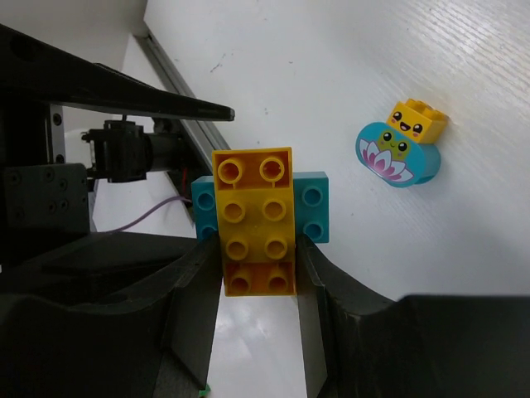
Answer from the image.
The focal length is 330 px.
Prompt: If the picture were rotated 90 degrees to the right, would the teal lego at pixel (311, 184) sit above or below the yellow-orange lego at pixel (422, 123)? Answer in JSON.
Response: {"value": "above"}

Prompt: If the teal lego at pixel (311, 184) is ranked as less distant from the camera than the yellow-orange lego at pixel (422, 123), is that ranking correct or wrong? Answer in JSON.
Response: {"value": "correct"}

Prompt: Would the teal lego at pixel (311, 184) take up less of the picture if it were relocated to the yellow-orange lego at pixel (422, 123)'s position? Answer in JSON.
Response: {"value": "yes"}

Prompt: Reading across the image the way English is read, which one comes later, the yellow-orange lego at pixel (422, 123) or the teal lego at pixel (311, 184)? Answer in JSON.
Response: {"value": "the yellow-orange lego"}

